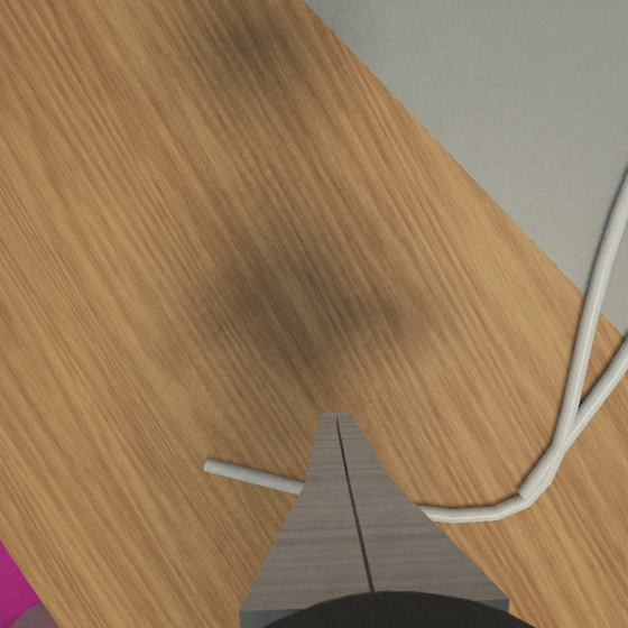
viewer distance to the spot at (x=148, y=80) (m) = 0.223
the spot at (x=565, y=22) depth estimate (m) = 0.197
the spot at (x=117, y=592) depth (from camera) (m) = 0.276
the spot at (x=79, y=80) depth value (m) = 0.227
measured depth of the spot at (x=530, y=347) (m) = 0.222
